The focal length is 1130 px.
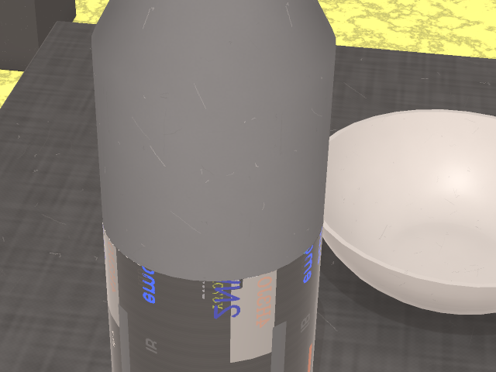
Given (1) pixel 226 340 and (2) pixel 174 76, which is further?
(1) pixel 226 340

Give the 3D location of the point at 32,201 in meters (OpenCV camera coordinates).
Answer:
(-0.137, 0.010, 0.722)

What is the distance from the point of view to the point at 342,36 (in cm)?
240.1

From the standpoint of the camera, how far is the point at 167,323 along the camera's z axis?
432 mm

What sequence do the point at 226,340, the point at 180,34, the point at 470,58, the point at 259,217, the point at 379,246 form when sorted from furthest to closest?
the point at 470,58
the point at 379,246
the point at 226,340
the point at 259,217
the point at 180,34

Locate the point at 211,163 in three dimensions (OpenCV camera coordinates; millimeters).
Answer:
(-12, -8, 387)

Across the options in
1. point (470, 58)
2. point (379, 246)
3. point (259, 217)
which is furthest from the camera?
point (470, 58)

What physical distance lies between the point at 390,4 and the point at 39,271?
1.978 metres

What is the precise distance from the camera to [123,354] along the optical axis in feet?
1.515

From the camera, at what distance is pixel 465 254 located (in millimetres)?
680

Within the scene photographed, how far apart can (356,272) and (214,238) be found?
225 millimetres

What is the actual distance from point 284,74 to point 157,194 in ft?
0.207

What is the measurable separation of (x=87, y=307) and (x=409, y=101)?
317 millimetres

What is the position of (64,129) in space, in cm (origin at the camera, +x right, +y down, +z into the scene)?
(-12.8, -3.9, 79.4)

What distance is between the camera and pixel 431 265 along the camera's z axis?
26.39 inches

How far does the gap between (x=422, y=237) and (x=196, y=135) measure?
339mm

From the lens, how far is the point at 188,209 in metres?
0.399

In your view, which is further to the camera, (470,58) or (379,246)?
(470,58)

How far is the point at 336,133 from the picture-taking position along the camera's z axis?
0.694m

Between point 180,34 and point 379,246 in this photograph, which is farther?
point 379,246

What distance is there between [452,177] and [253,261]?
333mm

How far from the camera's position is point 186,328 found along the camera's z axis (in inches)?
16.96

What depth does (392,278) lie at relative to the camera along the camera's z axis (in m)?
0.591
